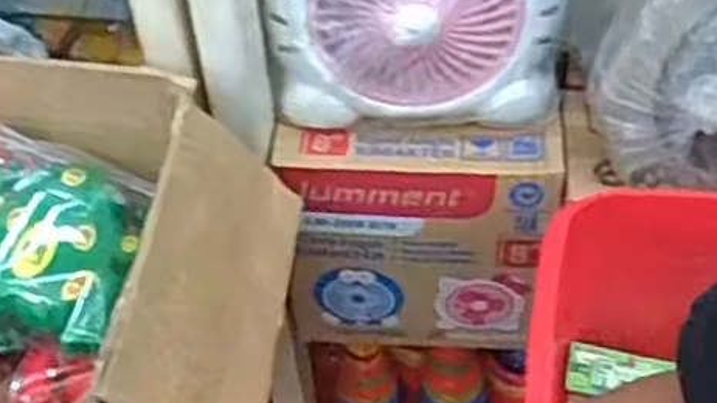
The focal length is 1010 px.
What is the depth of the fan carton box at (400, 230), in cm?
101.9
